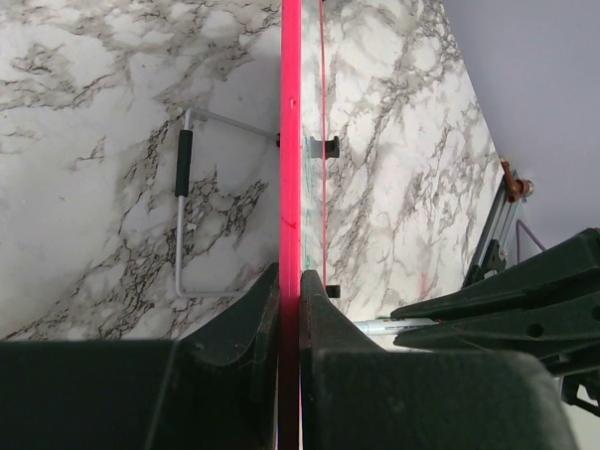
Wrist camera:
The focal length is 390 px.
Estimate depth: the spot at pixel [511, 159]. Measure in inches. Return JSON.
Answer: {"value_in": 33.3}
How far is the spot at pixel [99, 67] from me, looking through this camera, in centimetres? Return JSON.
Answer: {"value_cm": 27.8}
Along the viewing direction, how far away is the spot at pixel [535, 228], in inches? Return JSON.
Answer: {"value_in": 36.3}
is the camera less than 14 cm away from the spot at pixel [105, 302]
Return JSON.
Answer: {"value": false}
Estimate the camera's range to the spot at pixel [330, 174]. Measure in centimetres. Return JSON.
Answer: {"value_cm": 44.0}
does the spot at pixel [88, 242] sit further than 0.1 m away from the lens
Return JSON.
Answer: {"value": true}
